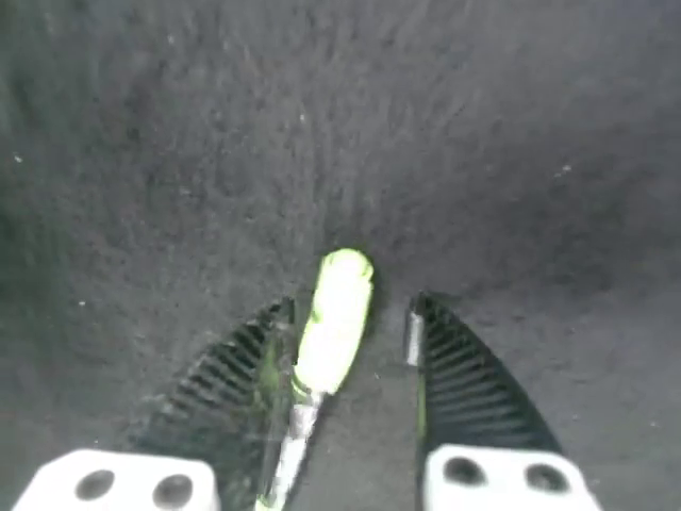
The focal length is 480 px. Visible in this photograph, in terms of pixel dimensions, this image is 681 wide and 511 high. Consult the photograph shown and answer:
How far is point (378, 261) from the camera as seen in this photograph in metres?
0.123

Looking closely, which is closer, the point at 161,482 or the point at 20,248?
the point at 161,482

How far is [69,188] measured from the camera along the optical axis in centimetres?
11.7

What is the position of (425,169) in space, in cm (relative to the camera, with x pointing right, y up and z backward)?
(1.7, 2.0, -10.9)

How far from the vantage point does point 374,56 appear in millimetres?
97

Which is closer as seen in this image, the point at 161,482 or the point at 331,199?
the point at 161,482

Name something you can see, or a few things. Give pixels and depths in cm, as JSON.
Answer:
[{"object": "pen", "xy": [338, 309], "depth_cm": 11.9}]

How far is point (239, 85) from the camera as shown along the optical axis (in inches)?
4.01

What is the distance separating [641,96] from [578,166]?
0.058 feet

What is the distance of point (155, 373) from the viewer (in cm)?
14.9

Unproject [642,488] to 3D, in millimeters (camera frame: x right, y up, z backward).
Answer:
(101, -80, -165)

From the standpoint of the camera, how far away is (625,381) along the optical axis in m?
0.138

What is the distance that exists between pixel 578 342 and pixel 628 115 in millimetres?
62

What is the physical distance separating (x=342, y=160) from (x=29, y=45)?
70mm

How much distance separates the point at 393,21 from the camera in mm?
94

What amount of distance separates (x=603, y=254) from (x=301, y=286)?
7.6 cm

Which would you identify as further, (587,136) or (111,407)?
(111,407)

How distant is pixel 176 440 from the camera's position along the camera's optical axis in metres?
0.085
